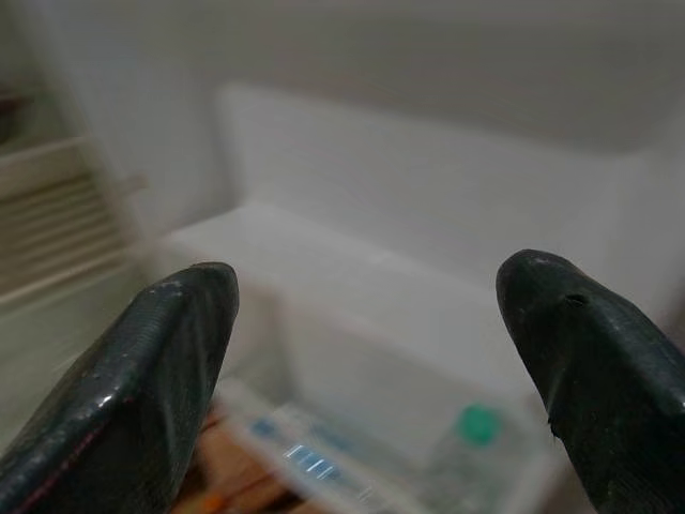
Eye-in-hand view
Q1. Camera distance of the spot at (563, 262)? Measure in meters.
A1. 0.090 meters

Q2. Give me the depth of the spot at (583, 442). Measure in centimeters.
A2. 7.2 centimeters

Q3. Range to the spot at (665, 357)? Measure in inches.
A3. 2.4 inches

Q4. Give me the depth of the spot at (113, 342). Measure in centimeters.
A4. 6.5 centimeters

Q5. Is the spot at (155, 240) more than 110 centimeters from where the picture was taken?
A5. No

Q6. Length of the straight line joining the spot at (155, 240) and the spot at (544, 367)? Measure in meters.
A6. 0.443 meters

